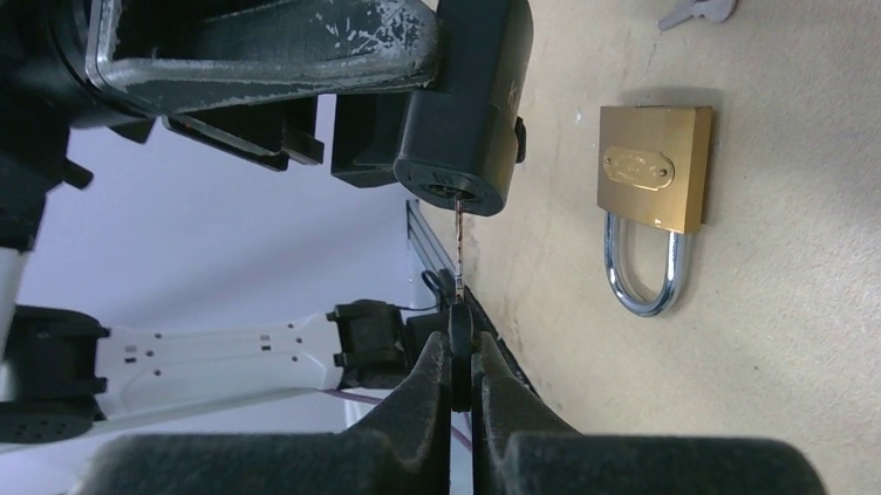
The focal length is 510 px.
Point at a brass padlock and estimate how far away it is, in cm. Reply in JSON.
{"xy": [654, 137], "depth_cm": 21.2}
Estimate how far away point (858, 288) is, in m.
0.157
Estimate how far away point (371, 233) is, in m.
0.790
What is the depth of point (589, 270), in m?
0.310
